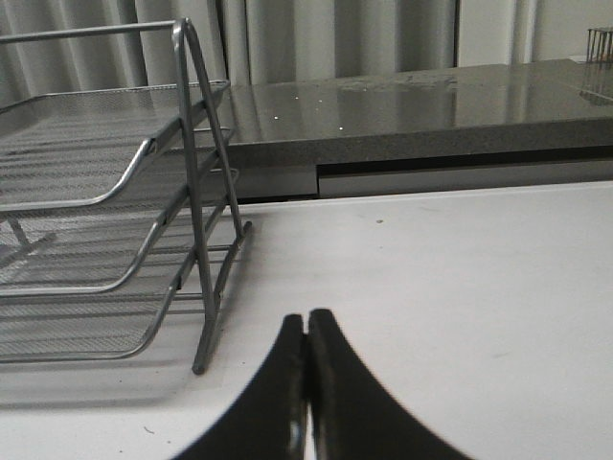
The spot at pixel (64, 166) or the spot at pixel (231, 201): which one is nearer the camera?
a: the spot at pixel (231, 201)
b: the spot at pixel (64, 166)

b

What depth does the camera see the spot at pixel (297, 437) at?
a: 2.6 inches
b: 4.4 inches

a

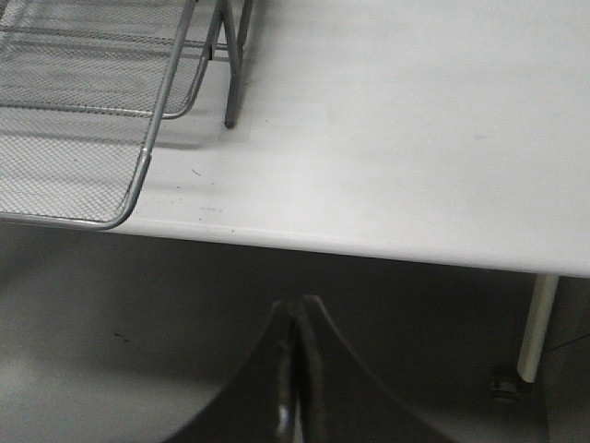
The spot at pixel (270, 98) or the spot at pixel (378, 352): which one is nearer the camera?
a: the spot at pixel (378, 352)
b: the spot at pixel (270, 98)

b

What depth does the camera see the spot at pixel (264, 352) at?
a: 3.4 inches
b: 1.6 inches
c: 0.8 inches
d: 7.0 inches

a

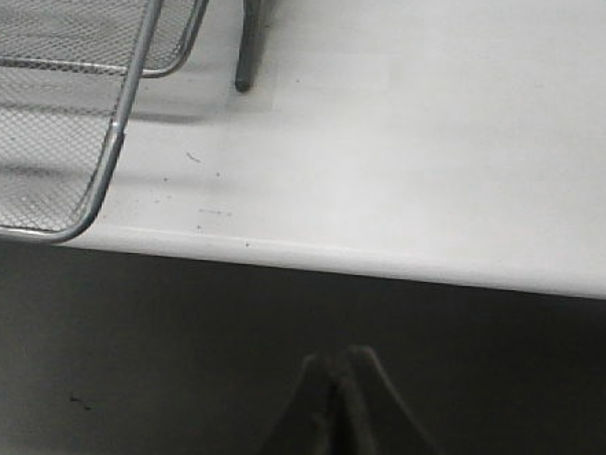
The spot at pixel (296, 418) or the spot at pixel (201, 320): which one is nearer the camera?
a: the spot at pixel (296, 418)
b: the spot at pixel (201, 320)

a

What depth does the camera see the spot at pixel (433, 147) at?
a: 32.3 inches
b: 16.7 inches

b

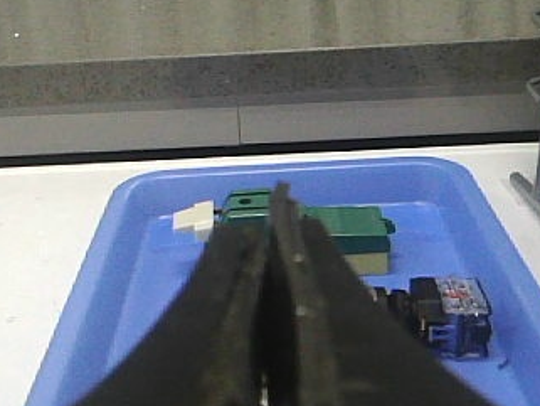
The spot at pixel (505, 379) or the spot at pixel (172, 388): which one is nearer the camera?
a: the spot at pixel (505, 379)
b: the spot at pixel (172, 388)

b

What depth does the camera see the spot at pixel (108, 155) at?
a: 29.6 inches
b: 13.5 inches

a

